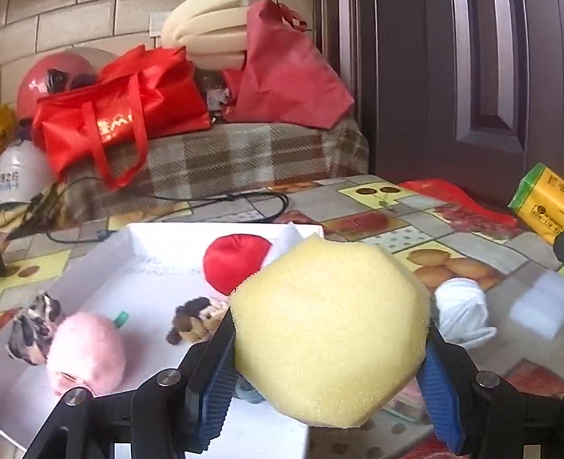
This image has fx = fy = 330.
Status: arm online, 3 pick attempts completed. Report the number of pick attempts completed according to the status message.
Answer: 3 pick attempts
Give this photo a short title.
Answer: Gripper at a Cluttered Table
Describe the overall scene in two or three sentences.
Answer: A gripper is over a table with a patterned, food-themed covering, next to a white tray of small soft items. Red bags and a plaid cloth are in the background, in front of a tiled wall. A dark paneled door or cabinet stands on the right.
Distance of the pink fluffy plush @ x=85, y=358 from the lens, in centimeters? Answer in a sentence.
Answer: I'd estimate 17.6 cm.
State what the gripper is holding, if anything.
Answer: It is holding a pale yellow, faceted sponge-like object between its fingers.
From where the camera stands, is pixel x=553, y=161 or the point @ x=547, y=303 closer? Answer in a sentence.
Answer: It's the point @ x=547, y=303.
